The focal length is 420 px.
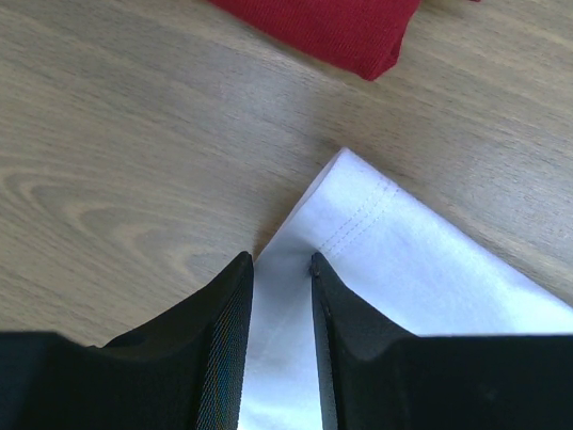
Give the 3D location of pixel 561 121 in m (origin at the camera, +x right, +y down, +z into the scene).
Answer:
(0.091, -0.031, 0.134)

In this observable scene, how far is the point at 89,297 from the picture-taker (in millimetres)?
172

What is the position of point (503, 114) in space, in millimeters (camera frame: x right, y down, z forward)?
(72, -33, 136)

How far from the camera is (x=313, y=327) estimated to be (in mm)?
159

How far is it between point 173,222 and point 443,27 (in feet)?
0.383

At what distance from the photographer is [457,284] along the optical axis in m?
0.144

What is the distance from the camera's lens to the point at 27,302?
0.176 meters

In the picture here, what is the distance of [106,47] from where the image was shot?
149 mm

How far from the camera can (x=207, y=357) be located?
0.078 metres

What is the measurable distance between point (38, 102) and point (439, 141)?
0.146 meters

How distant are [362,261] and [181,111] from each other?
0.084 metres

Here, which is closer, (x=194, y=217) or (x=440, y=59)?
(x=440, y=59)

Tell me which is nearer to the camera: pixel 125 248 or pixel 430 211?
pixel 430 211

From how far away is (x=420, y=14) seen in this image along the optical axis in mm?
133

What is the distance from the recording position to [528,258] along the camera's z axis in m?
0.145

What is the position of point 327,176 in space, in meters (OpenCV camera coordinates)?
(0.014, -0.013, 0.140)

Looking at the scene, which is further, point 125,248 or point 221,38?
point 125,248

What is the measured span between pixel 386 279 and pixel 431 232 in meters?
0.023

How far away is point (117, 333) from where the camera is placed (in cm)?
17.3

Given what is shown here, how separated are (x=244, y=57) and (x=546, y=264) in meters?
0.129

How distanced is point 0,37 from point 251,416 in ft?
0.565
